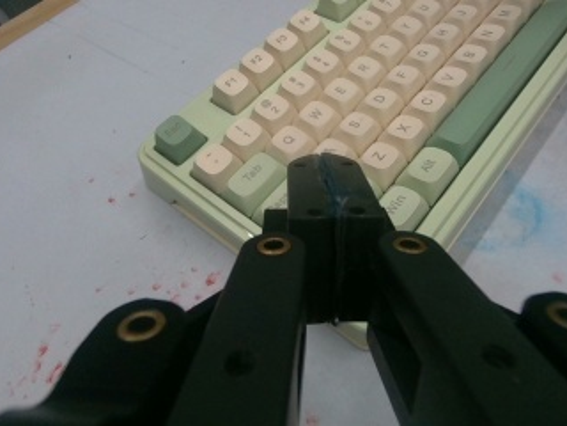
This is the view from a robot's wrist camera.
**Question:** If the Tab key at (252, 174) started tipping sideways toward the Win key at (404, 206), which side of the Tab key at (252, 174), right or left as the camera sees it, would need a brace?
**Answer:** right

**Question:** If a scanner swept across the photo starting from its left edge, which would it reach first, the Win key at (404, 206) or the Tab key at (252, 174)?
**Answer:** the Tab key

